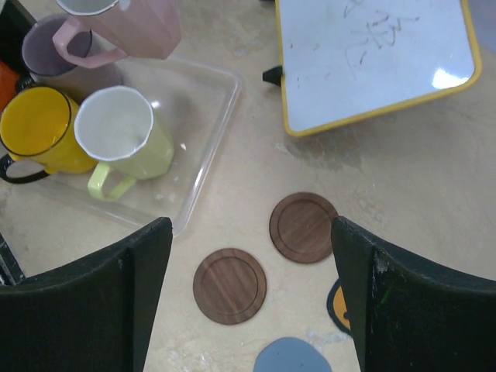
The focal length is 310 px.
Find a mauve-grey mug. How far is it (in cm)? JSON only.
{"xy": [50, 70], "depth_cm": 38.0}
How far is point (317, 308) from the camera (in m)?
0.367
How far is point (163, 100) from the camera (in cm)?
43.9
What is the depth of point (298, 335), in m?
0.361
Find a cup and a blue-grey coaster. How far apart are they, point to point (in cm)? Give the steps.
Cup: pixel (36, 120), depth: about 35.7 cm
Blue-grey coaster: pixel (288, 354), depth: about 35.5 cm
Difference in the image plane: about 40.7 cm
Depth difference = 35.7 - 35.5 = 0.2 cm
Total distance = sqrt(difference in the image plane^2 + depth difference^2) = sqrt(40.7^2 + 0.2^2) = 40.7 cm
